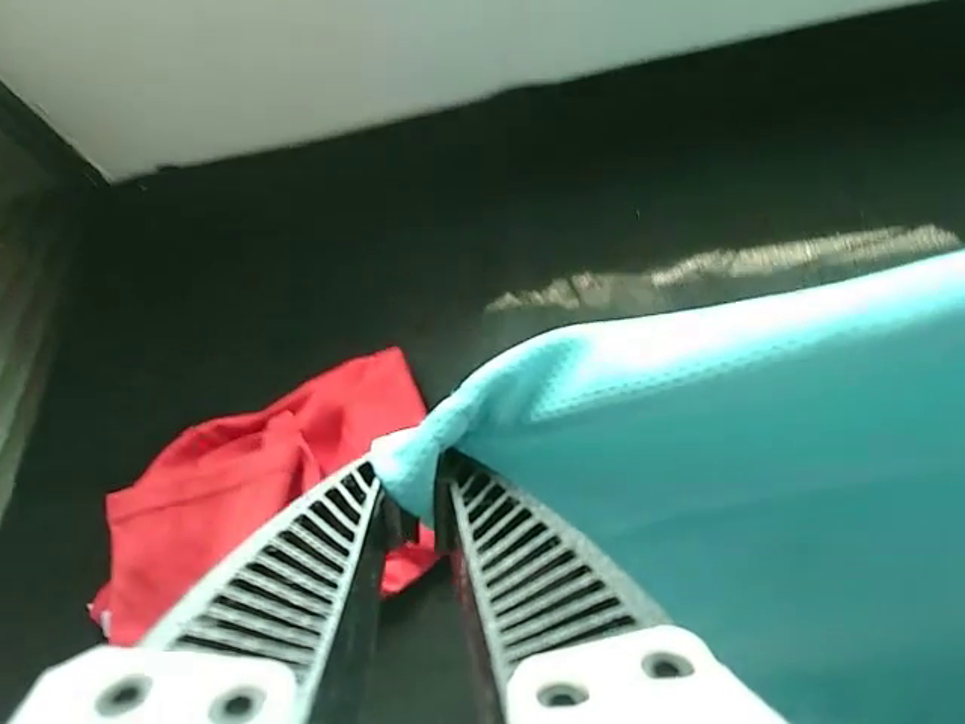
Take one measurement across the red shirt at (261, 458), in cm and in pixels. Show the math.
Actual size ≈ 23.0 cm
Edge pixels: (110, 575), (400, 351)
Size in pixels = √((400 - 110)² + (575 - 351)²) = 366 px
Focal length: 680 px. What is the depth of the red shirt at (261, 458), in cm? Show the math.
Depth = focal length × actual size / size in pixels = 680 × 23.0 / 366 = 42.7 cm
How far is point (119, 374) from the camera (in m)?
0.543
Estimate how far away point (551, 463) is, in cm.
13.7
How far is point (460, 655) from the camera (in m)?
0.361
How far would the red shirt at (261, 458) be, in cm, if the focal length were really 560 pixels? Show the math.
Depth = focal length × actual size / size in pixels = 560 × 23.0 / 366 = 35.2 cm
